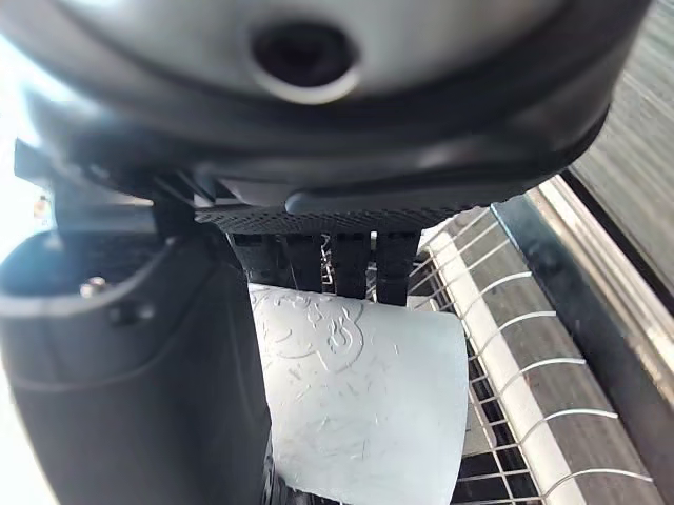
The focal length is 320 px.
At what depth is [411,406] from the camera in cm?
10.1

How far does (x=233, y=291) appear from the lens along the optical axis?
6.3cm

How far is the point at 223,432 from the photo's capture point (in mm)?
63

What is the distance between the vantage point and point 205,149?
0.050 metres

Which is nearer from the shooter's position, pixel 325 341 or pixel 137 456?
pixel 137 456

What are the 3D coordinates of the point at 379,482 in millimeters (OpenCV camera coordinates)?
(13, 64, 93)

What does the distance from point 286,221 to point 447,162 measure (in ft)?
0.125

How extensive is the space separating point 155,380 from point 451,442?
0.295 feet

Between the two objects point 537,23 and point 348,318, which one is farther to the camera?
point 348,318

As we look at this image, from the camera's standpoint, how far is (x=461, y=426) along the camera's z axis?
10.4 cm

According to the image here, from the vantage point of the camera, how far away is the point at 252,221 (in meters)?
0.073

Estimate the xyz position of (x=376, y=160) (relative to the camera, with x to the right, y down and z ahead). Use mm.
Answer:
(7, -18, 55)

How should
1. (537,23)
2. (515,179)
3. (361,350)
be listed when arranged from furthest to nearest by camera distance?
(361,350) → (515,179) → (537,23)

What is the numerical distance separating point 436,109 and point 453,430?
9.7 centimetres

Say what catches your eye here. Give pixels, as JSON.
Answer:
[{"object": "pale embossed cup", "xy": [359, 399]}]

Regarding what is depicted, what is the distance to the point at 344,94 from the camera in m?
0.047

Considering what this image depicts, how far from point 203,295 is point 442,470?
0.089 m

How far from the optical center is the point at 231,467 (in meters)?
0.067
